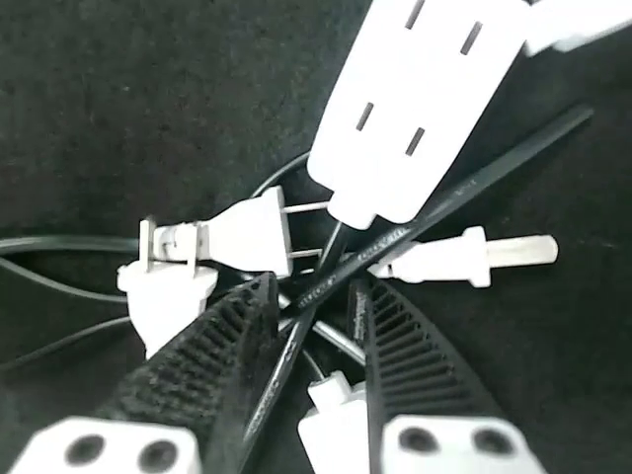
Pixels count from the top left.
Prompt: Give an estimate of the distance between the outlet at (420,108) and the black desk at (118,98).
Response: 84 millimetres

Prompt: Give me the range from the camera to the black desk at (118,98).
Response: 128 millimetres

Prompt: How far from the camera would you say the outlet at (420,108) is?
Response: 100 millimetres

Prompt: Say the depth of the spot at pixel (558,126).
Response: 112 millimetres

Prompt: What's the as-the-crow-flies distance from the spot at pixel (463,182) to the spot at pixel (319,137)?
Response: 40 millimetres

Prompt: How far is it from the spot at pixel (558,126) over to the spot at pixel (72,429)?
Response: 123 millimetres

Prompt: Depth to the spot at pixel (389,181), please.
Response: 106 millimetres

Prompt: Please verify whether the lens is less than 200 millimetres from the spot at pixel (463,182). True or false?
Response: True

